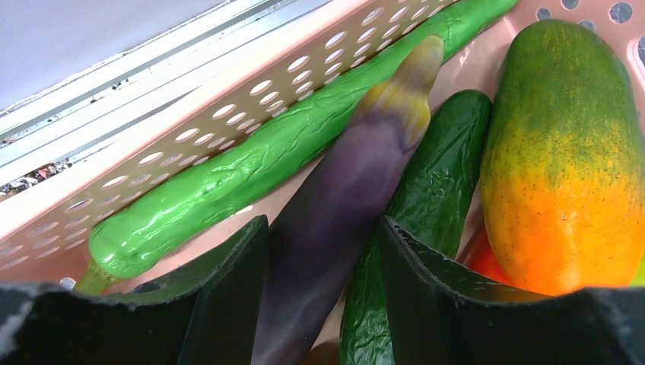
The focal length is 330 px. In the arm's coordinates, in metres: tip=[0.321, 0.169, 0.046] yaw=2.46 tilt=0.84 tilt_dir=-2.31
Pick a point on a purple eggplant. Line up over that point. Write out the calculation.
Purple eggplant: pixel (325, 222)
Spot straight below the gripper: (323, 224)
Offset right in the picture ≈ 0.000 m
Offset up in the picture ≈ 0.004 m
Picture right, in the arm's axes = (cos(yaw), sin(yaw)) = (cos(2.46), sin(2.46)) = (-0.777, 0.630)
Picture up, in the arm's axes = (-sin(yaw), cos(yaw)) = (-0.630, -0.777)
Move = offset right × picture right + offset up × picture up = 0.000 × (-0.777, 0.630) + 0.004 × (-0.630, -0.777) = (-0.003, -0.003) m
Goal = tip + move = (0.321, 0.169) + (-0.003, -0.003) = (0.318, 0.166) m
Distance to move = √((-0.003)² + (-0.003)²) = 0.004 m
Lined up already (within 0.02 m)? 0.004 < 0.02, so yes
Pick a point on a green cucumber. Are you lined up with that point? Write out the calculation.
Green cucumber: pixel (220, 185)
Spot straight below the gripper: (323, 224)
Offset right in the picture ≈ -0.046 m
Offset up in the picture ≈ 0.018 m
Picture right, in the arm's axes = (cos(yaw), sin(yaw)) = (cos(2.46), sin(2.46)) = (-0.777, 0.630)
Picture up, in the arm's axes = (-sin(yaw), cos(yaw)) = (-0.630, -0.777)
Move = offset right × picture right + offset up × picture up = -0.046 × (-0.777, 0.630) + 0.018 × (-0.630, -0.777) = (0.024, -0.043) m
Goal = tip + move = (0.321, 0.169) + (0.024, -0.043) = (0.345, 0.126) m
Distance to move = √(0.024² + (-0.043)²) = 0.049 m
Lined up (within 0.02 m)? 0.049 ≥ 0.02, so no
